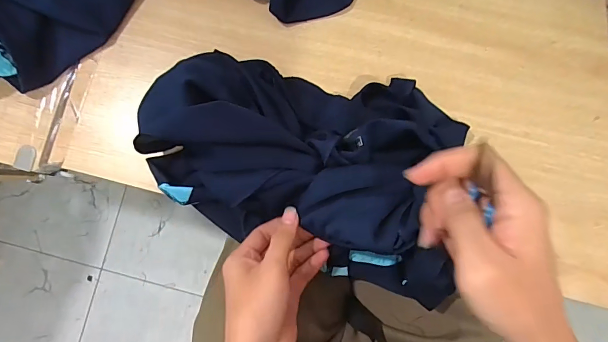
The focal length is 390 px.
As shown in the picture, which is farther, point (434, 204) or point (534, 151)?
point (534, 151)

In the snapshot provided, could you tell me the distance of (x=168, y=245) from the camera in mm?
1246

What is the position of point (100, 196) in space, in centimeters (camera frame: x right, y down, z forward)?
(-66.1, 8.3, 125.5)

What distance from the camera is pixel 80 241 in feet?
4.105

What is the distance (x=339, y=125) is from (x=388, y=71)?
9.3 cm

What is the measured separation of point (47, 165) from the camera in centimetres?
44.8

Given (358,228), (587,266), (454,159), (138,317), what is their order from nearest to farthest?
(454,159)
(358,228)
(587,266)
(138,317)

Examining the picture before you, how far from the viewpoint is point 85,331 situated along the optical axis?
1.243 metres

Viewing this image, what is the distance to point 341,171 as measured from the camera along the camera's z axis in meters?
0.380

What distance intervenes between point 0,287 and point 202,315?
3.834ft

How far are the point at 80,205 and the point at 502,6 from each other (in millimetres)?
1283

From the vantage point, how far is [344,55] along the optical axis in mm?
455

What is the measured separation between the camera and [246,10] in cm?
46.1

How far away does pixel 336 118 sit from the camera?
426 millimetres

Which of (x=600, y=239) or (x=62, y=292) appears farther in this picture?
(x=62, y=292)

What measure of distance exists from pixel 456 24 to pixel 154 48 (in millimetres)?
357

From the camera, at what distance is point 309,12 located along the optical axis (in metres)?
0.451

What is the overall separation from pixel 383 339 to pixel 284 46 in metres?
0.355

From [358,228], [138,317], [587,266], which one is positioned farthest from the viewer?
[138,317]

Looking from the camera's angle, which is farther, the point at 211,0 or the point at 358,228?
the point at 211,0

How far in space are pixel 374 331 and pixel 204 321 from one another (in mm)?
206

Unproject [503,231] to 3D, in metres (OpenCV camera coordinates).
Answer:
(0.126, 0.038, 0.244)

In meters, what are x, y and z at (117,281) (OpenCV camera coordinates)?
(-0.599, 0.355, 1.242)
